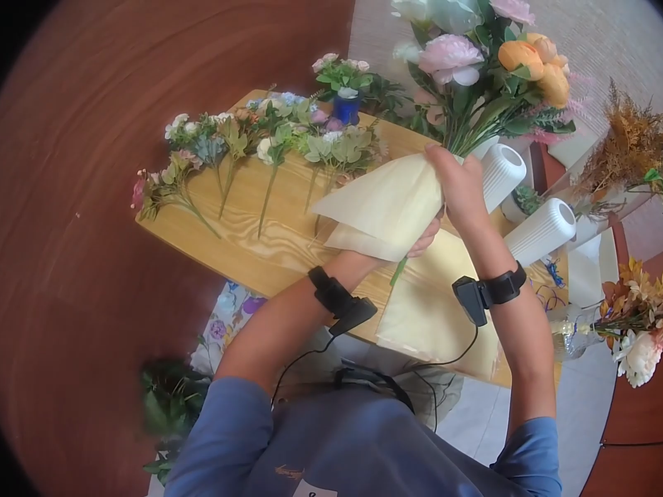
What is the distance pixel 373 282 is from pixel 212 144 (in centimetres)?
54.1

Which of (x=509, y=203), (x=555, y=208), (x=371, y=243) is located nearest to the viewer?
(x=371, y=243)

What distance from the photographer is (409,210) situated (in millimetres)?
292

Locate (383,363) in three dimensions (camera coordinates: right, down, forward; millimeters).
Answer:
(227, 514, 1043)

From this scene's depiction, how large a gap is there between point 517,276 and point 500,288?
28mm

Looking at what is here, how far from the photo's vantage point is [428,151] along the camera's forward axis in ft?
0.94

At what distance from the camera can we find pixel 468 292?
0.952ft

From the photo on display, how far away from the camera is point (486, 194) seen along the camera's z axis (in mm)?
444

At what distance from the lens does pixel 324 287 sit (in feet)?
1.07

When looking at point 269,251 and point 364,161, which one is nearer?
point 269,251

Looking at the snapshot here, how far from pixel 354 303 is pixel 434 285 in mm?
213

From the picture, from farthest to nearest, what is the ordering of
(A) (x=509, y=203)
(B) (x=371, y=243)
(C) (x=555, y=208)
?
(A) (x=509, y=203) → (C) (x=555, y=208) → (B) (x=371, y=243)

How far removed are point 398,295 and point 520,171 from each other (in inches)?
14.18

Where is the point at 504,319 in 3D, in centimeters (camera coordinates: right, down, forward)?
(22.6, 9.3, 27.0)

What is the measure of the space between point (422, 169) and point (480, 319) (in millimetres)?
214

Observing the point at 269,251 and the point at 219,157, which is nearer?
the point at 269,251

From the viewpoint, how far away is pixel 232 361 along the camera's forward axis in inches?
11.20

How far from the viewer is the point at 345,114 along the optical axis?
65.2cm

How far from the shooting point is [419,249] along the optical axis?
33.3cm

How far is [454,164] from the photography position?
26.7 centimetres

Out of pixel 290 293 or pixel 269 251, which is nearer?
pixel 290 293

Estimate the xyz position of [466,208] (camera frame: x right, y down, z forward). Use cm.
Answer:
(15.6, -4.8, 26.6)

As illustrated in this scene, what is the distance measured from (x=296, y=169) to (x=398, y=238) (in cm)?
38.5
